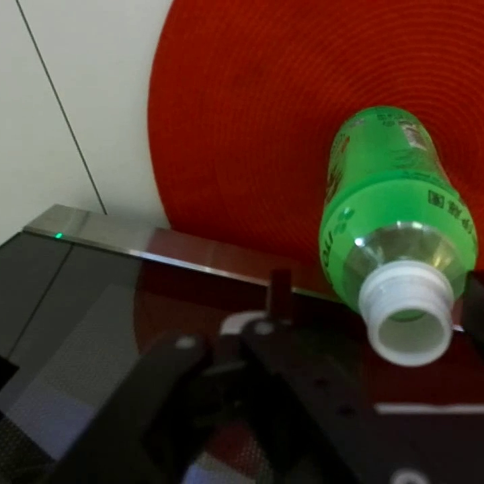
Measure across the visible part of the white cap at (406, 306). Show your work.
Real size ≈ 3.7 cm
Endpoints: (406, 260), (406, 366)
Apparent size = 366 - 260 = 106 px
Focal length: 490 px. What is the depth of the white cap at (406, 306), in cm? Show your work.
Distance = focal length × real size / apparent size = 490 × 3.7 / 106 = 17.1 cm
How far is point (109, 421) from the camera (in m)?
0.091
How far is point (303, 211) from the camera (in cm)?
37.3
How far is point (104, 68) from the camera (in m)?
0.340
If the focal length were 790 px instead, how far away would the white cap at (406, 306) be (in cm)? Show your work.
Distance = focal length × real size / apparent size = 790 × 3.7 / 106 = 27.6 cm
